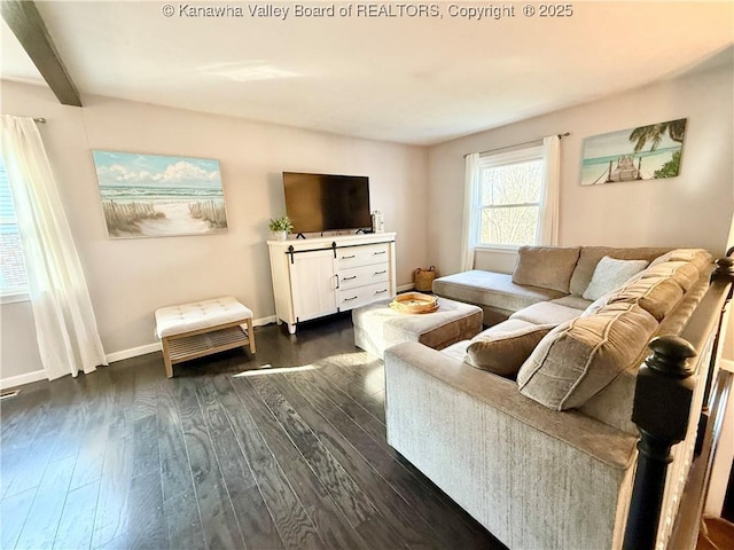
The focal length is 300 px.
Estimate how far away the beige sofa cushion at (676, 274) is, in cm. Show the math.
Endpoints: (649, 265), (696, 281)
True span ≈ 25.8 cm
Apparent span = sqrt((696 - 649)^2 + (281 - 265)^2) = 50 px
Depth = focal length * true span / apparent span = 300 * 25.8 / 50 = 154.8 cm
